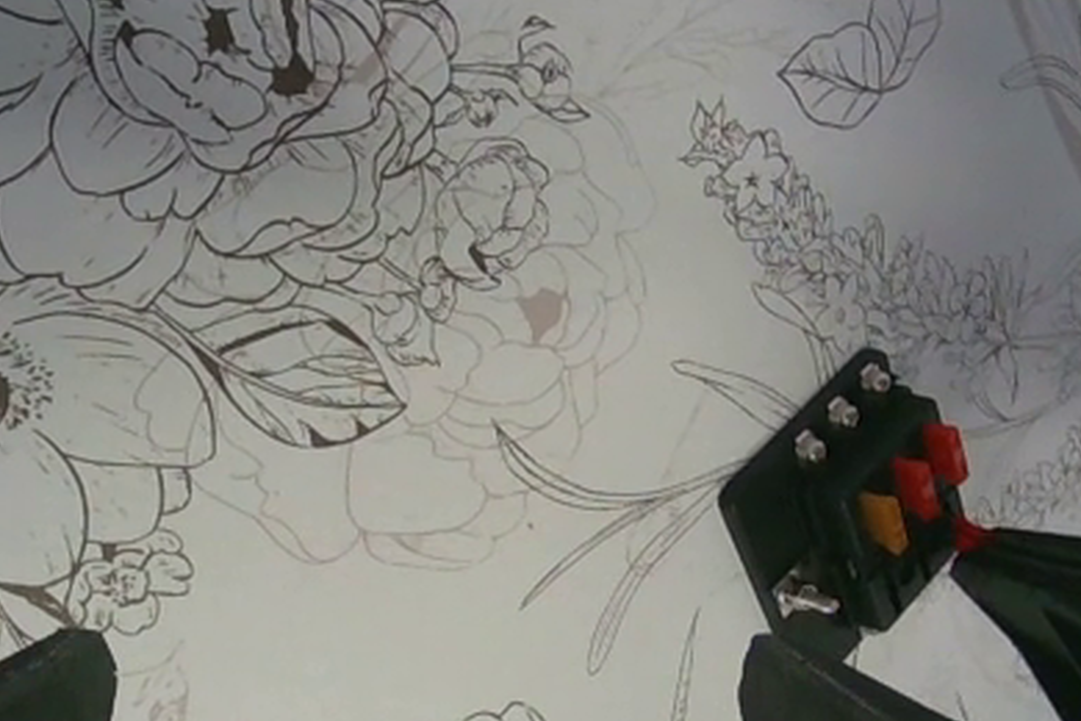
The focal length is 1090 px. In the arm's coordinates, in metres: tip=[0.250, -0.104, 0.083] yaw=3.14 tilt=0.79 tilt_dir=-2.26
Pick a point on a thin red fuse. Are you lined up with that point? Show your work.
Thin red fuse: pixel (943, 442)
Where the gripper would land, going straight down: (184, 514)
Error right in the image ≈ 0.215 m
Error up in the image ≈ -0.007 m, after correcting for the viewing angle (in raw pixels, the point is above the landing spot)
Image right, in the arm's axes = (cos(yaw), sin(yaw)) = (cos(3.14), sin(3.14)) = (-1.000, 0.002)
Image up, in the arm's axes = (-sin(yaw), cos(yaw)) = (-0.002, -1.000)
Move = error right · image right + error up · image up = 0.215 · (-1.000, 0.002) + (-0.007) · (-0.002, -1.000) = (-0.215, 0.007) m
Target = tip + move = (0.250, -0.104) + (-0.215, 0.007) = (0.035, -0.097) m
Length of the move = √((-0.215)² + 0.007²) = 0.215 m
Lined up (within 0.02 m)? 0.215 ≥ 0.02, so no
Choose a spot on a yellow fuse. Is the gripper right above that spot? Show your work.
Yellow fuse: pixel (882, 517)
Where the gripper would land, going straight down: (184, 514)
Error right in the image ≈ 0.191 m
Error up in the image ≈ -0.026 m
Image right, in the arm's axes = (cos(yaw), sin(yaw)) = (cos(3.14), sin(3.14)) = (-1.000, 0.002)
Image up, in the arm's axes = (-sin(yaw), cos(yaw)) = (-0.002, -1.000)
Move = error right · image right + error up · image up = 0.191 · (-1.000, 0.002) + (-0.026) · (-0.002, -1.000) = (-0.191, 0.026) m
Target = tip + move = (0.250, -0.104) + (-0.191, 0.026) = (0.059, -0.078) m
Length of the move = √((-0.191)² + 0.026²) = 0.193 m
Lined up (within 0.02 m)? 0.193 ≥ 0.02, so no
